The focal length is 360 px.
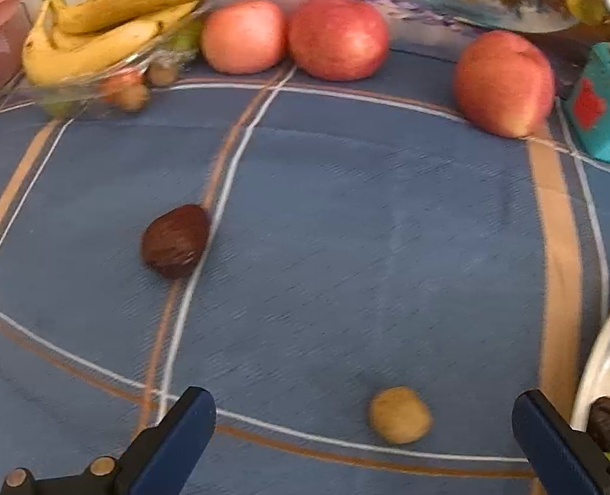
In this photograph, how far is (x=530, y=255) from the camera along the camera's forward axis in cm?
16.8

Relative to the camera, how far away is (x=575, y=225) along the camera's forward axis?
6.90 inches

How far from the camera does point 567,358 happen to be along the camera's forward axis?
14.3 centimetres

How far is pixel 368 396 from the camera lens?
14.9cm

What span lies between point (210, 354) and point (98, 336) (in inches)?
2.79

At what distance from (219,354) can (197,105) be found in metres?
0.182

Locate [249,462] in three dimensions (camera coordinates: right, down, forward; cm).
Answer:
(-2.8, 9.5, 13.9)

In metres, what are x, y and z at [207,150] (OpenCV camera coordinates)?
(-0.064, -0.063, 0.222)

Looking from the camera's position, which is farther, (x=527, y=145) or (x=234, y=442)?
(x=527, y=145)

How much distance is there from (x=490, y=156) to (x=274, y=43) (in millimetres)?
178

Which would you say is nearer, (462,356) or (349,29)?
(462,356)

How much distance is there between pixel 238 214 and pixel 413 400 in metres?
0.132

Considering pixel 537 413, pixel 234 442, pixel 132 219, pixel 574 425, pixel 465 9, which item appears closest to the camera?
pixel 537 413

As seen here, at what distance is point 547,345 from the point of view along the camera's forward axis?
147mm

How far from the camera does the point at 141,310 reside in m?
0.177

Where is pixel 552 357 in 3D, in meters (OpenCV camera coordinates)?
(0.125, 0.055, 0.145)

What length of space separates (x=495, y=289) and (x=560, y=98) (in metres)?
0.230

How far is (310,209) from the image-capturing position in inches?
7.65

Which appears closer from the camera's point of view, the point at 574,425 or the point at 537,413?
the point at 537,413

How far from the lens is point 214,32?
0.233 metres

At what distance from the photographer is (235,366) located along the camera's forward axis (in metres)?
0.161

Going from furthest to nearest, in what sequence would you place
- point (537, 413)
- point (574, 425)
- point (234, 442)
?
1. point (234, 442)
2. point (574, 425)
3. point (537, 413)

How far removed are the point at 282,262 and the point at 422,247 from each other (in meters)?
0.072
